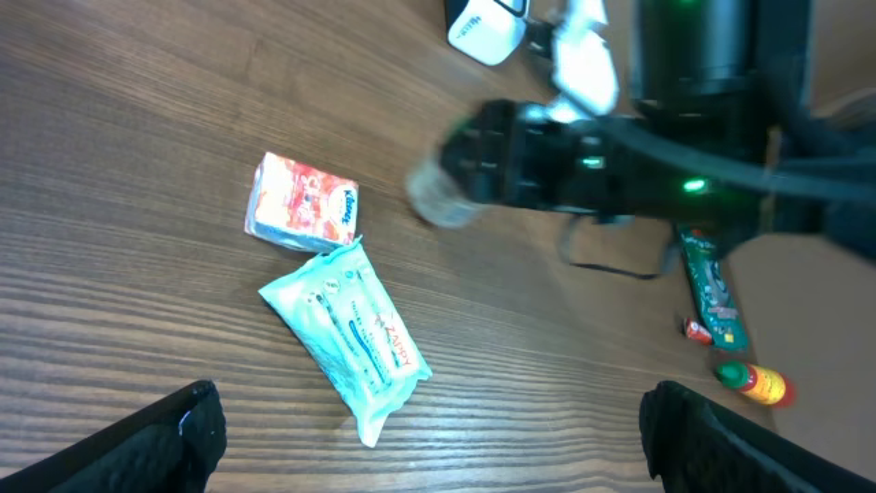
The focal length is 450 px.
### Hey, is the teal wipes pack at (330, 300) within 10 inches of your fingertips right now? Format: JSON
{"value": true}

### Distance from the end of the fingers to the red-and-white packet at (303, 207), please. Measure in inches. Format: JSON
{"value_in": 9.3}

